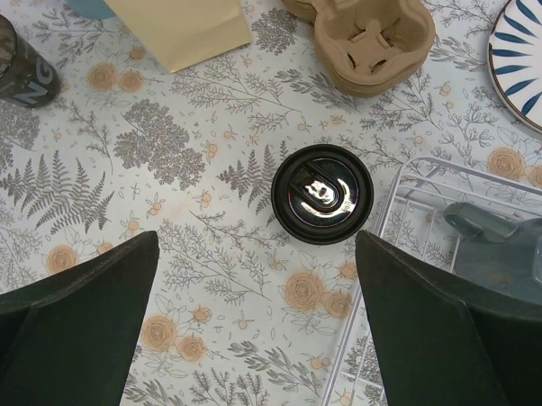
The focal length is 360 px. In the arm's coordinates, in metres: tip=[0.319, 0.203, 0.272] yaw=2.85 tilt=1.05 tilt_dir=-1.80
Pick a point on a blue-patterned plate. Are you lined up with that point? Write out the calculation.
Blue-patterned plate: at (521, 54)
Spot straight below the gripper: (281, 250)
Offset right in the picture: about 0.275 m
Offset up in the picture: about 0.218 m
Picture right, in the arm's axes = (cos(yaw), sin(yaw)) = (cos(2.85), sin(2.85)) = (-0.958, 0.287)
Picture up, in the arm's axes = (-sin(yaw), cos(yaw)) = (-0.287, -0.958)
Move = offset right * picture right + offset up * picture up = 0.275 * (-0.958, 0.287) + 0.218 * (-0.287, -0.958) = (-0.326, -0.130) m
New position = tip + move = (0.319, 0.203) + (-0.326, -0.130) = (-0.007, 0.073) m
Length of the move = sqrt((-0.326)^2 + (-0.130)^2) = 0.351 m
Lined up (within 0.02 m)? 0.351 >= 0.02, so no
